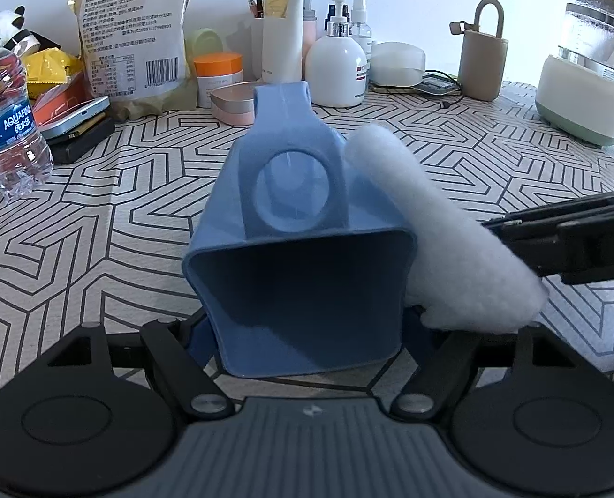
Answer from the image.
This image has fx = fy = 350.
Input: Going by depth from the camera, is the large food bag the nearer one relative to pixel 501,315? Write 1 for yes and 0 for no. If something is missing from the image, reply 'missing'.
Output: 0
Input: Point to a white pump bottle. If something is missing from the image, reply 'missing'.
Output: 337,68
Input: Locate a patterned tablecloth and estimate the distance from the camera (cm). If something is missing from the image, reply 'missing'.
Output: 118,221, 21.4cm
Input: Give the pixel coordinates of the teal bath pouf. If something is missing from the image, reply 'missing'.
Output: missing
